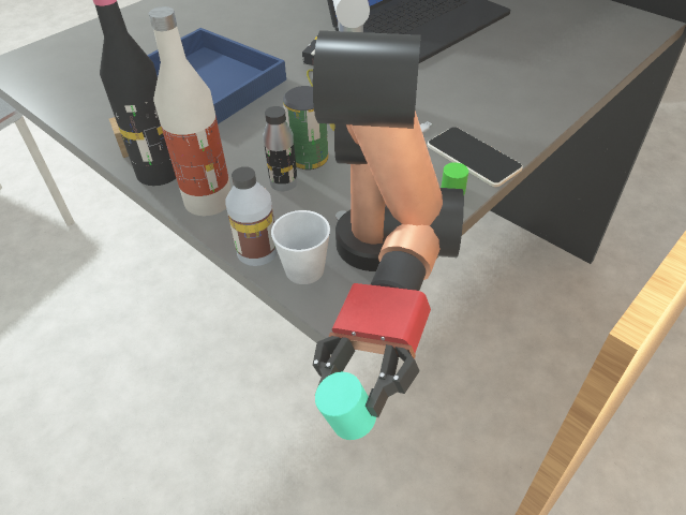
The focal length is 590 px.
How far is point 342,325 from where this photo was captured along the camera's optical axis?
630 mm

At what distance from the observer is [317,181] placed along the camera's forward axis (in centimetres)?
96.5

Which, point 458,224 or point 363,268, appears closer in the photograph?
point 458,224

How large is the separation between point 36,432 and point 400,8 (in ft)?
4.566

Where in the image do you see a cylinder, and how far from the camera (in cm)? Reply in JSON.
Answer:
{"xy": [455, 176], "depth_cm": 89.9}

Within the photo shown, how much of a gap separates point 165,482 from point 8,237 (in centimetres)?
110.9

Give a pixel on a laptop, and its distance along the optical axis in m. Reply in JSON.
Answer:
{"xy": [430, 20], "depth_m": 1.319}

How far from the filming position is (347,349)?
62.8cm

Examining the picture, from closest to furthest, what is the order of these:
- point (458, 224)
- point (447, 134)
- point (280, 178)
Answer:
1. point (458, 224)
2. point (280, 178)
3. point (447, 134)

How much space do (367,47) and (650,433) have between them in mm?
1394

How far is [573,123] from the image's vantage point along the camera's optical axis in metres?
1.061

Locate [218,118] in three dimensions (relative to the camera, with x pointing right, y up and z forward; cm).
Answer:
(-22.6, 25.1, 107.6)

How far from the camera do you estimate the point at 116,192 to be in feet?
7.175

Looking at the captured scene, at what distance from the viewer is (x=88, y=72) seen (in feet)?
3.992

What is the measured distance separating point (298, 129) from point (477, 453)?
0.969m

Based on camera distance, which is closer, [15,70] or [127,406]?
[15,70]

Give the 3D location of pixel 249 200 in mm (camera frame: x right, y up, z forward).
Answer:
(-121, 74, 765)

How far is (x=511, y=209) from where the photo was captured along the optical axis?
1999 millimetres

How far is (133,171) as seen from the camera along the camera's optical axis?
99.4 cm

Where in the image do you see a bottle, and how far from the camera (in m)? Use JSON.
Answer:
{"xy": [251, 218], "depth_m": 0.775}
